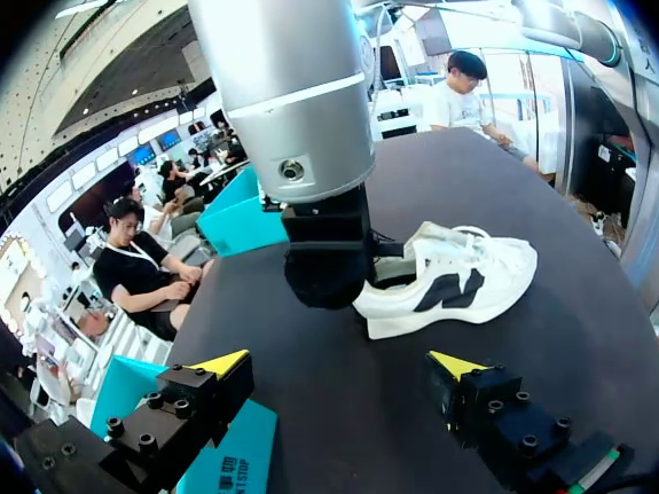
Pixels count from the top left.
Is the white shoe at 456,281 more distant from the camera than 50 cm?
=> no
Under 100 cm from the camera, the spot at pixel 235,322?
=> yes
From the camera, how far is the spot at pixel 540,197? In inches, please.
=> 15.9
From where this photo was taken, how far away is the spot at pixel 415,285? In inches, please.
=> 10.4
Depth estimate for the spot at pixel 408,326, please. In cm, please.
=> 29.9
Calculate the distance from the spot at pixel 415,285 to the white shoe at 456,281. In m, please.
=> 0.053
